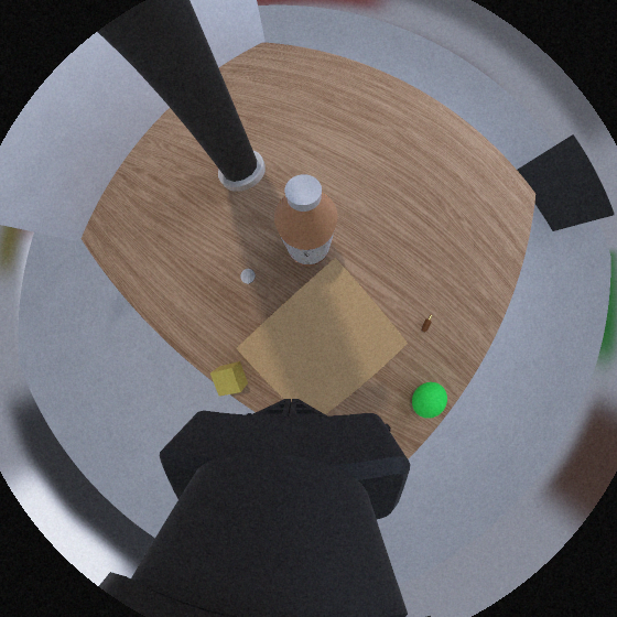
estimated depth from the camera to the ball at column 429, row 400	297 mm
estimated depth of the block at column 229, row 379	318 mm
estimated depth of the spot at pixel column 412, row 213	343 mm
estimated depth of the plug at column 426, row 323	339 mm
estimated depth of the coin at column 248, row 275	352 mm
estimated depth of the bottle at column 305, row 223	190 mm
